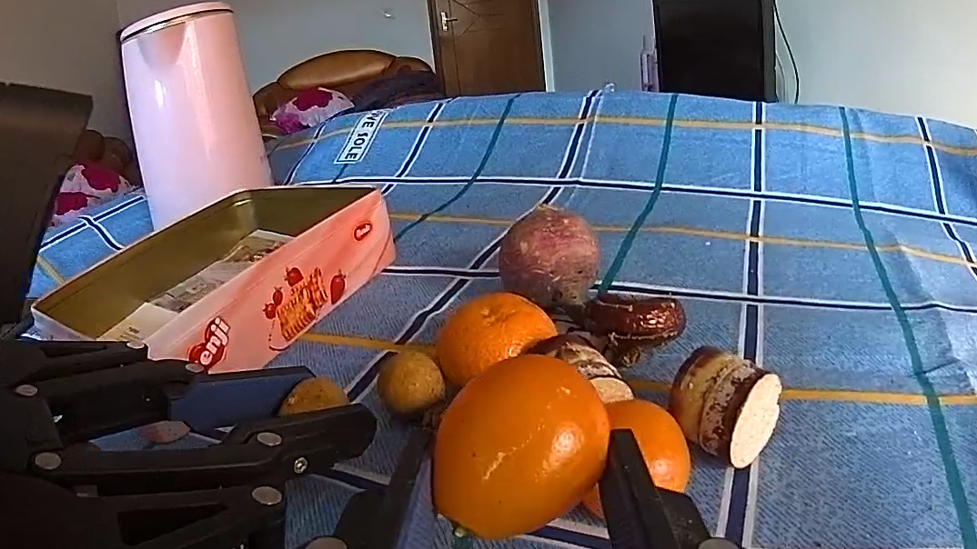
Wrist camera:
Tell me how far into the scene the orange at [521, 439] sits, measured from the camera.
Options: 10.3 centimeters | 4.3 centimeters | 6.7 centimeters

10.3 centimeters

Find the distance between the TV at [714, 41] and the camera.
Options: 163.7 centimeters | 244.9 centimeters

163.7 centimeters

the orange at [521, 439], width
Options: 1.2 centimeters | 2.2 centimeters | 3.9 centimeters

3.9 centimeters

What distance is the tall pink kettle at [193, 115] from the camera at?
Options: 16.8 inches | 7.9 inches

16.8 inches

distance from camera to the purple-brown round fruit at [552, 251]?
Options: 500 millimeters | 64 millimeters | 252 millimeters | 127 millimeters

252 millimeters

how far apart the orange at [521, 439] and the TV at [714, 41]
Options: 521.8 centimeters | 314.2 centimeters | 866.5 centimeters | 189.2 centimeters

189.2 centimeters

